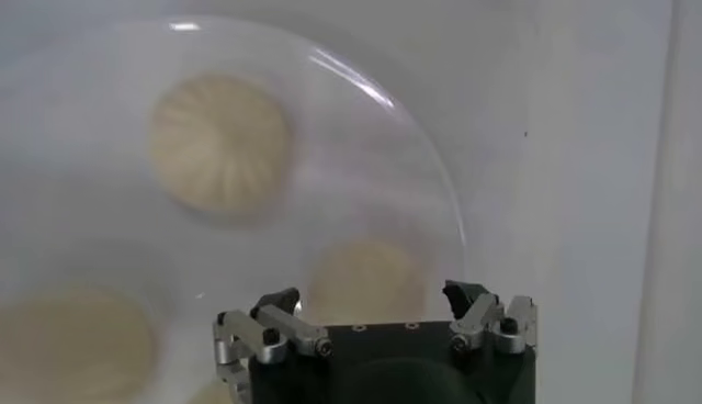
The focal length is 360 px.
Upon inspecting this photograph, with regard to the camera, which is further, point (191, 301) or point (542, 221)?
point (542, 221)

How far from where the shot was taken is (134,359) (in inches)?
8.40

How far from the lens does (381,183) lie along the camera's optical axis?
258 millimetres

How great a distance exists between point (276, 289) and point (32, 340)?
0.134 m

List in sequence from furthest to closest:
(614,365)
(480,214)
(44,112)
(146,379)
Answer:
(614,365) > (480,214) > (146,379) > (44,112)

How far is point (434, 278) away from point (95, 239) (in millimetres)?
222

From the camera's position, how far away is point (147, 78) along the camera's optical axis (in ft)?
0.687

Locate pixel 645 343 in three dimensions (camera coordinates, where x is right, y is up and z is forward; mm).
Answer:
(270, -124, 331)

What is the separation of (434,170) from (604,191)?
186mm

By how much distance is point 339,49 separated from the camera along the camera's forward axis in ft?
0.865

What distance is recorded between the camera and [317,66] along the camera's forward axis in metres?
0.237

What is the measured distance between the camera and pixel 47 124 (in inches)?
7.63

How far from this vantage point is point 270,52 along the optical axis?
22.8 centimetres

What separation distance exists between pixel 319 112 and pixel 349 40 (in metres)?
0.067

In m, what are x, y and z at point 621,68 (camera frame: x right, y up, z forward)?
(0.256, 0.134, 0.342)

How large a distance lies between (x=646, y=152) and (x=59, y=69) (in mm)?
468

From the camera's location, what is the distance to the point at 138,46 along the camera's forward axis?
20.4 centimetres

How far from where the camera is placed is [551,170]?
0.314 metres

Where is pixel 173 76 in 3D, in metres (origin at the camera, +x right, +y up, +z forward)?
(-0.108, 0.079, 0.214)

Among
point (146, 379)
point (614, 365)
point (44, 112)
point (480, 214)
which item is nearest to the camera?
point (44, 112)

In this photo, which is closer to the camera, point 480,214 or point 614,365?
point 480,214

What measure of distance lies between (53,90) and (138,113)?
0.040m

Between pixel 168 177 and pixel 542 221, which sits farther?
pixel 542 221
